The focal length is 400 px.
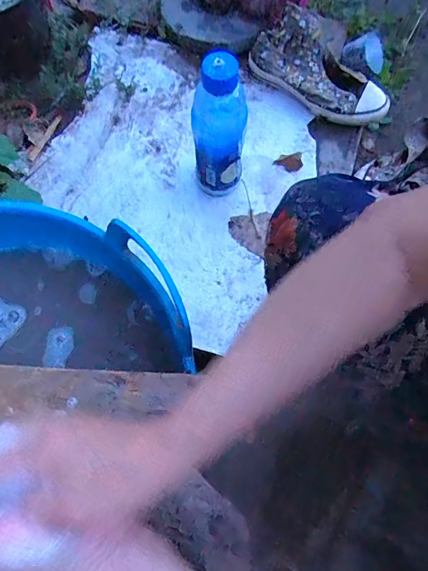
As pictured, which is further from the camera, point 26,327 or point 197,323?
point 197,323

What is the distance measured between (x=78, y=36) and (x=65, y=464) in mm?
764

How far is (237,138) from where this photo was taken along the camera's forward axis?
52.2cm

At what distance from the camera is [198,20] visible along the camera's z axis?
0.71m

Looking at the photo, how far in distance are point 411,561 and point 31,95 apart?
0.81 m

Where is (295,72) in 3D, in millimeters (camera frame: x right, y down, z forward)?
(132, -344, 665)

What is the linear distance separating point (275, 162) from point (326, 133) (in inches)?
4.31

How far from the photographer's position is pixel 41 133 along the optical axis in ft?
2.19

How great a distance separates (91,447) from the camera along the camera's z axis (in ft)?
0.76

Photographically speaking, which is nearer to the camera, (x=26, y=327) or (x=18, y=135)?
(x=26, y=327)

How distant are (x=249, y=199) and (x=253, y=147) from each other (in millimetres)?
96

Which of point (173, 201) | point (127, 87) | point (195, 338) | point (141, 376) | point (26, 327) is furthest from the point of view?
point (127, 87)

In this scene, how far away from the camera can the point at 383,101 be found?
0.68 meters

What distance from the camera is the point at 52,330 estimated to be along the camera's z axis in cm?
43.4

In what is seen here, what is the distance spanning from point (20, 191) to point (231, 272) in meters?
0.31

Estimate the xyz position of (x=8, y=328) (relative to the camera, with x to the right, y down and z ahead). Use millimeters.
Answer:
(-222, 47, 437)

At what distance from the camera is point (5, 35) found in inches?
25.11

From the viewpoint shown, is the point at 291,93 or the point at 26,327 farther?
the point at 291,93

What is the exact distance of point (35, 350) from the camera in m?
0.43

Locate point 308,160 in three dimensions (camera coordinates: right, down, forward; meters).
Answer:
(0.150, -0.198, 0.647)

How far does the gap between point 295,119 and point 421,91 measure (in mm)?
301

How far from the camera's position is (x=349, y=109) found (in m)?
0.66

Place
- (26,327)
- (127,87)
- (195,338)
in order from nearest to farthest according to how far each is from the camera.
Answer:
(26,327) → (195,338) → (127,87)
